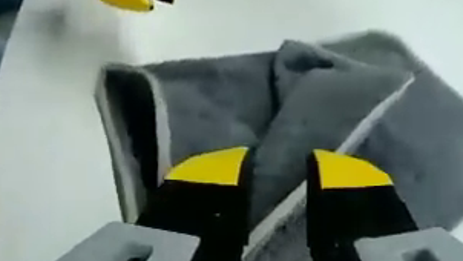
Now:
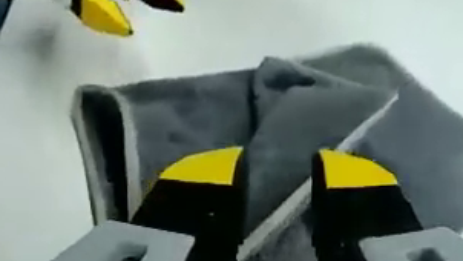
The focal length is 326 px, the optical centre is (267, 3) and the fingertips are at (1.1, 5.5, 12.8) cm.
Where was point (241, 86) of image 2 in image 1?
[262, 68]
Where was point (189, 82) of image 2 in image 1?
[211, 63]
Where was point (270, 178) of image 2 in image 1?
[296, 154]
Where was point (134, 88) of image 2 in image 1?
[158, 67]
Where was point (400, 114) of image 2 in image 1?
[414, 98]
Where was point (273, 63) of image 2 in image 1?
[293, 46]
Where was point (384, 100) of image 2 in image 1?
[400, 82]
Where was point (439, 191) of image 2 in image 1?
[446, 172]
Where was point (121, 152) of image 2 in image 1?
[152, 127]
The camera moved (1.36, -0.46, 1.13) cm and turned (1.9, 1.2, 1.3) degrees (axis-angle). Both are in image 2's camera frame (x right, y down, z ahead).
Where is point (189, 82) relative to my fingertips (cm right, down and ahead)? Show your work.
In image 1: (211, 63)
Lens distortion: too large to triangulate
Depth ≈ 29.1 cm
Right of the camera ≈ -7.3 cm
Down from the camera ≈ 7.3 cm
Offset = (right, down, depth) - fingertips = (-7.3, 7.3, 29.1) - (1.1, 5.5, 12.8) = (-8.4, 1.8, 16.3) cm
Between the fingers? no
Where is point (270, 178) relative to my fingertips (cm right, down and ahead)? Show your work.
In image 1: (296, 154)
Lens distortion: too large to triangulate
Depth ≈ 17.4 cm
Right of the camera ≈ 0.2 cm
Down from the camera ≈ 10.4 cm
Offset = (right, down, depth) - fingertips = (0.2, 10.4, 17.4) - (1.1, 5.5, 12.8) = (-0.9, 4.9, 4.6) cm
Between the fingers? no
